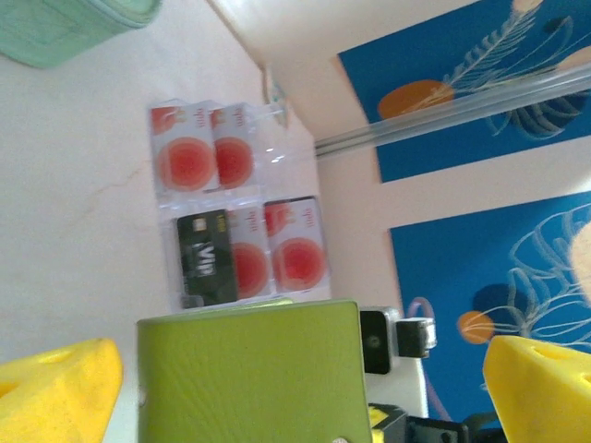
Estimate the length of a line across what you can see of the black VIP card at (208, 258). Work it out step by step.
Actual size: about 4.7 cm
Endpoints: (181, 262), (232, 255)
Size in the image = sqrt((232 - 181)^2 + (262 - 255)^2) = 51 px
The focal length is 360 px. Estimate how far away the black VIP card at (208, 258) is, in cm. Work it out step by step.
Depth = focal length * actual size / size in the image = 360 * 4.7 / 51 = 33.2 cm
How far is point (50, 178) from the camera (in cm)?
24.0
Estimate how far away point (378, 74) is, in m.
0.70
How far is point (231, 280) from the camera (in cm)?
32.7
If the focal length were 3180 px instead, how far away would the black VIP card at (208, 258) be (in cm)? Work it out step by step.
Depth = focal length * actual size / size in the image = 3180 * 4.7 / 51 = 293.1 cm
